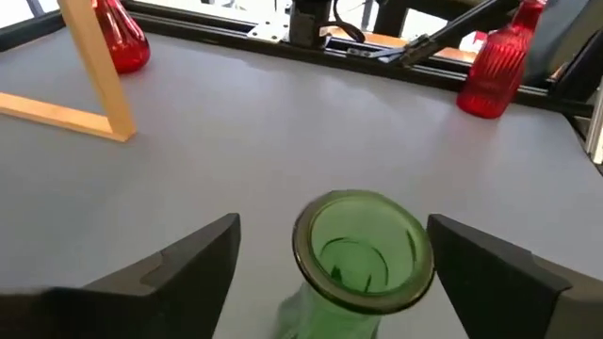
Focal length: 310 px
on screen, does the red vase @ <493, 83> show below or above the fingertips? Above
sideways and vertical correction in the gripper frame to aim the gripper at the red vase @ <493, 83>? Right: 211 mm and up: 33 mm
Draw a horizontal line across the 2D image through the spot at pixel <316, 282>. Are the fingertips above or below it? Above
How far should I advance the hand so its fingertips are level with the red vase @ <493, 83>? 275 mm
